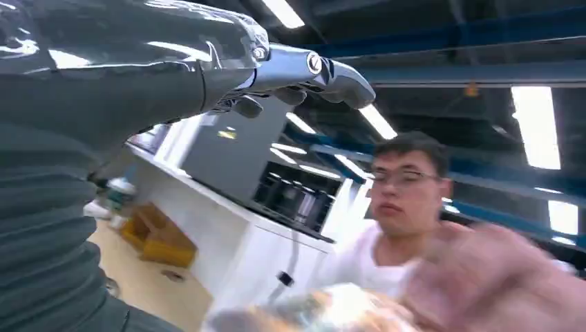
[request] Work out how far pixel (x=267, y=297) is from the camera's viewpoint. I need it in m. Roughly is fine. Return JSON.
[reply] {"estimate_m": 0.51}
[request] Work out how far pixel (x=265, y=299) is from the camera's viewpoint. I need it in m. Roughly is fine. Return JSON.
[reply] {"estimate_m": 0.51}
